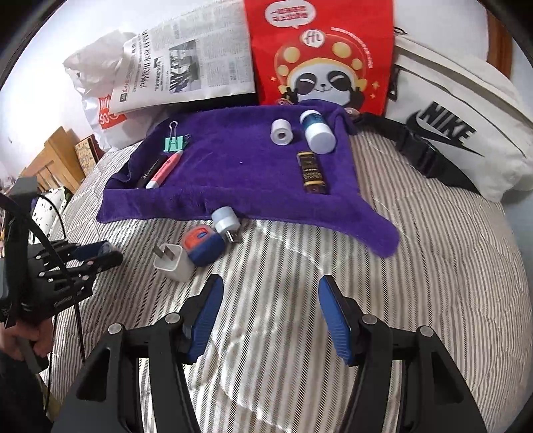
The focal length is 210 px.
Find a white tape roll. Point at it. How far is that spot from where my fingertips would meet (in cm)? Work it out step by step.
Where the fingertips would meet: at (272, 282), depth ≈ 12.9 cm
White tape roll: at (282, 136), depth ≈ 27.2 cm
Ahead = object depth - fingertip depth = 27.2 - 12.9 = 14.3 cm
Right of the fingertips ≈ 1.6 cm
Down from the fingertips ≈ -16.4 cm
Total distance = √(ahead² + right² + down²) = √(14.3² + 1.6² + (-16.4)²) = 21.8 cm
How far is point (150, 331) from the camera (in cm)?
6.3
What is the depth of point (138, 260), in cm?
19.7
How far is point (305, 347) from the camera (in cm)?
13.6
